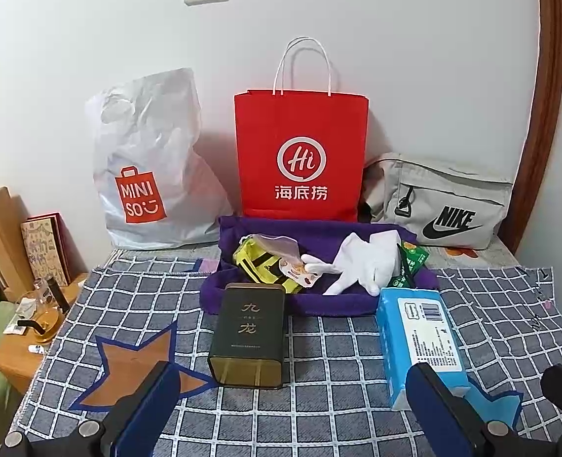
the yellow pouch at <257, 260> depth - 18.0 in
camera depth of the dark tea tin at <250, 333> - 12.3 in
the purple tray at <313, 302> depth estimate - 15.8 in
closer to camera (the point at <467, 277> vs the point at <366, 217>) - the point at <467, 277>
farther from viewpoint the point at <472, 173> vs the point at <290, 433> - the point at <472, 173>
